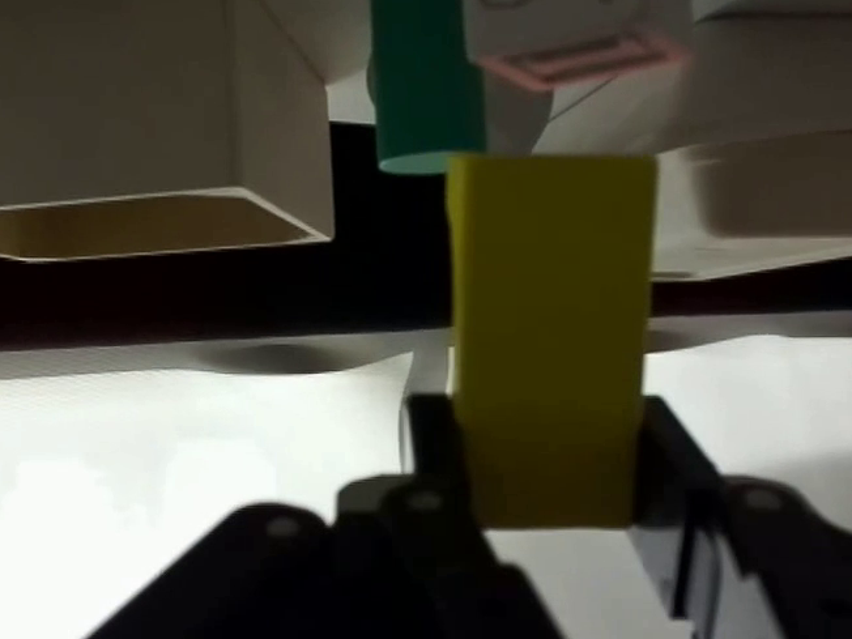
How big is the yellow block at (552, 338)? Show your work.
True size ≈ 5.8 cm
Edge pixels: (552, 157), (552, 527)
Size in the image = 527 - 157 = 370 px
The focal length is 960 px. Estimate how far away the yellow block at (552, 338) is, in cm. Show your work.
Depth = focal length · true size / size in the image = 960 · 5.8 / 370 = 15.0 cm
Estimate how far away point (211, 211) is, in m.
0.38
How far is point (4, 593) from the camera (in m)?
1.08
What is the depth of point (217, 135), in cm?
25.9
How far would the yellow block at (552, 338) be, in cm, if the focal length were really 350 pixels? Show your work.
Depth = focal length · true size / size in the image = 350 · 5.8 / 370 = 5.5 cm
